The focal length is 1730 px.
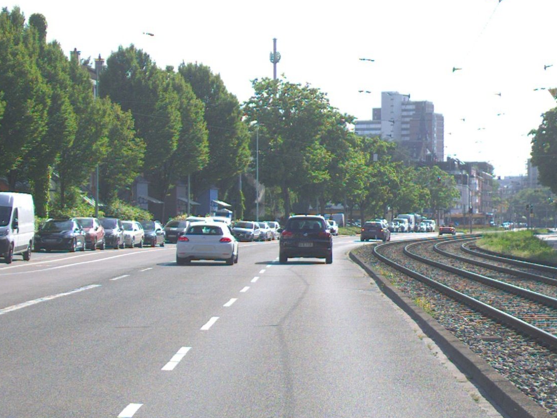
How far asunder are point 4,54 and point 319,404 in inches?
2309

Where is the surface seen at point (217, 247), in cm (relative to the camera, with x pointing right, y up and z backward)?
(-189, -117, -5327)

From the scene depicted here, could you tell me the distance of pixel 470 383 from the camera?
1622 cm

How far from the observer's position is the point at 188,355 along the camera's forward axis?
18.8 meters

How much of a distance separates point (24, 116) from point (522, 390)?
217 feet

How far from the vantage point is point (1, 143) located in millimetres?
78973

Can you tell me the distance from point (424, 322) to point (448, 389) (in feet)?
31.5

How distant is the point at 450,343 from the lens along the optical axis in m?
21.1

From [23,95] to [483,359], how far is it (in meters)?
63.2

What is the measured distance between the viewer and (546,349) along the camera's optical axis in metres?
20.8

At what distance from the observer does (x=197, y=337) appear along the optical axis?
2140cm

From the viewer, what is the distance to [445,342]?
21440 mm

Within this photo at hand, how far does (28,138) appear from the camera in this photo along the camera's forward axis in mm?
79567

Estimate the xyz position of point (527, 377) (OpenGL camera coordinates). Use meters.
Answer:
(2.36, -1.59, -16.29)

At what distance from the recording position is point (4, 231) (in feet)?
200

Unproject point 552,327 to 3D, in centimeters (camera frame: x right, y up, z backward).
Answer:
(407, -176, -2557)
